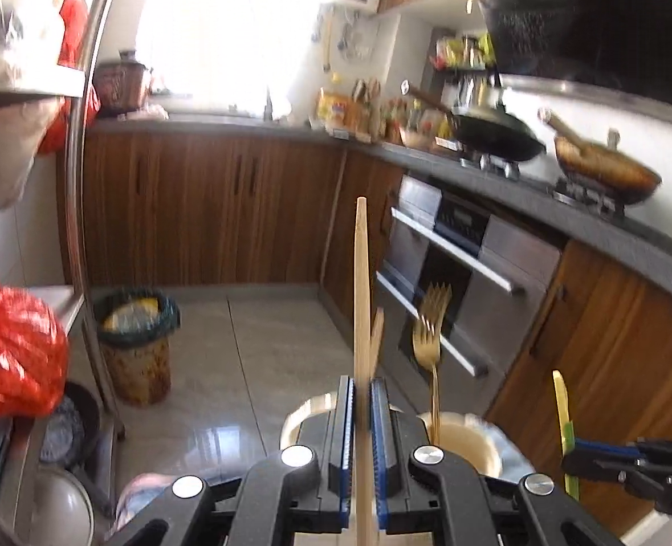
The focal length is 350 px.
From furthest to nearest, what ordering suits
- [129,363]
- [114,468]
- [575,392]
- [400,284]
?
[400,284], [129,363], [114,468], [575,392]

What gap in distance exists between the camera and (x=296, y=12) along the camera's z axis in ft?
4.939

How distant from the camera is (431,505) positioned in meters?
0.064

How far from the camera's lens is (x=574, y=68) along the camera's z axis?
0.847 meters

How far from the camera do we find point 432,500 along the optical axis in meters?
0.064

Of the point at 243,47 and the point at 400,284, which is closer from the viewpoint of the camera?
the point at 400,284

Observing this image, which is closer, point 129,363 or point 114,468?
point 114,468

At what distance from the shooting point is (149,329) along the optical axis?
0.821 m

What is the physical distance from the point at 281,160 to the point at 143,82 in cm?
72.4

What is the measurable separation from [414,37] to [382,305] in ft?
4.760

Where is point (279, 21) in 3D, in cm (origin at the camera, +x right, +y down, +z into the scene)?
(-32.2, -135.4, 151.2)

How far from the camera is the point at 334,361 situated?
1303mm

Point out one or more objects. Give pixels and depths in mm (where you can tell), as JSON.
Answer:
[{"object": "counter", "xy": [619, 227]}, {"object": "wooden chopstick", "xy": [363, 329], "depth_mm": 134}]

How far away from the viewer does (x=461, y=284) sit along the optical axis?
2.643 ft

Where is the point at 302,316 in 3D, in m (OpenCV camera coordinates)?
(-0.148, 0.191, 1.559)

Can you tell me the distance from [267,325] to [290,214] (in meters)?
0.478

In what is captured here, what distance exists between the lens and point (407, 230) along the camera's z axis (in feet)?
3.340

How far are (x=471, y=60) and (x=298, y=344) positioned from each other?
57.23 inches
